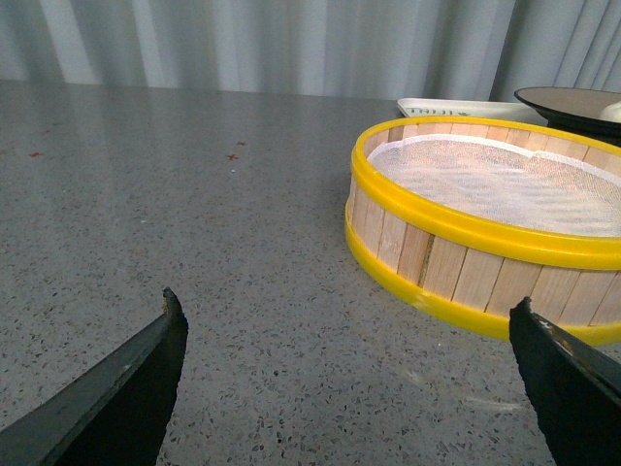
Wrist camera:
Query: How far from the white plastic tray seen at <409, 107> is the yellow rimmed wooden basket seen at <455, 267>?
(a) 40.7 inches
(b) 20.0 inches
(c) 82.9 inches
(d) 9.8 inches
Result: b
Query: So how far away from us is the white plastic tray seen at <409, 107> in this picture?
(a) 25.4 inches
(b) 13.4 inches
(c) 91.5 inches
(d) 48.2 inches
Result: a
